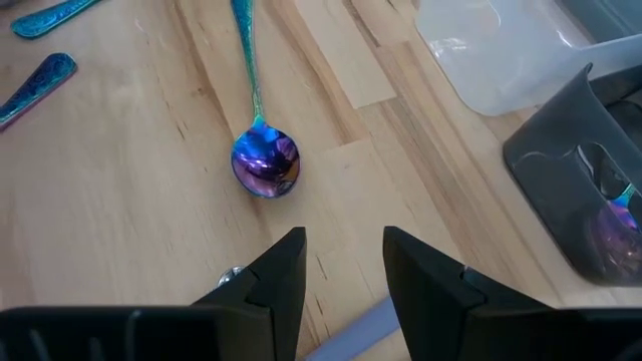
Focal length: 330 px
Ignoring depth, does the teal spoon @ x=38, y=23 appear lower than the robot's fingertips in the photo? No
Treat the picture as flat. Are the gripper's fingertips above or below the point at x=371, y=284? Above
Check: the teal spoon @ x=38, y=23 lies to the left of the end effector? Yes
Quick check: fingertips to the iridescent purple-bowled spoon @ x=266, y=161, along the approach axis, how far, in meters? 0.087 m
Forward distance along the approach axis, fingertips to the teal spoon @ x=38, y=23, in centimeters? 16.0 cm
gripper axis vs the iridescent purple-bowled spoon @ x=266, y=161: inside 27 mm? No
